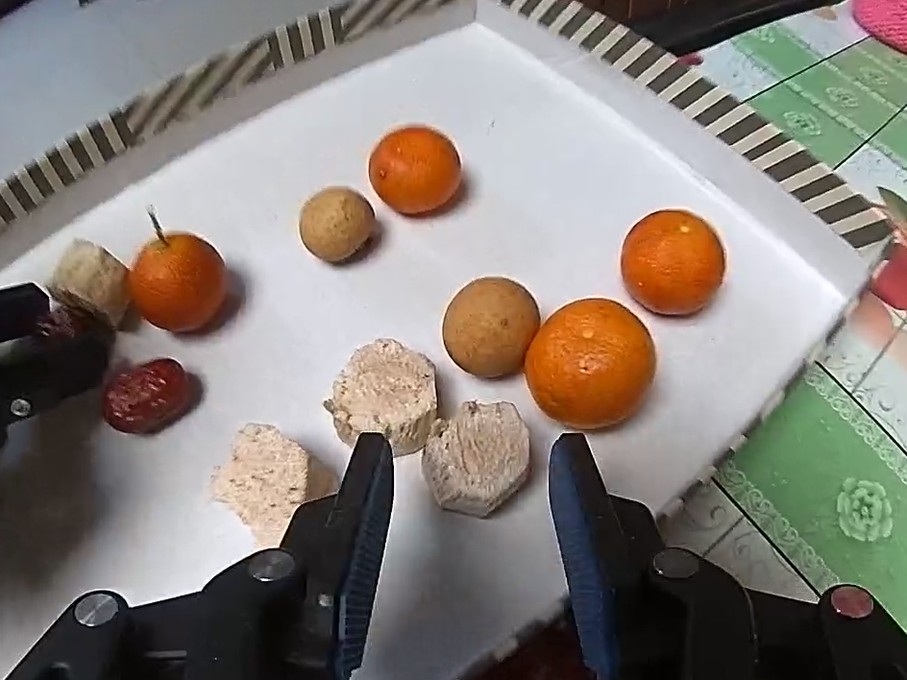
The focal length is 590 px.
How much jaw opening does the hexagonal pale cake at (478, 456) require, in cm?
About 2.9 centimeters.

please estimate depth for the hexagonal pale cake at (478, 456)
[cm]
About 13.7 centimeters.

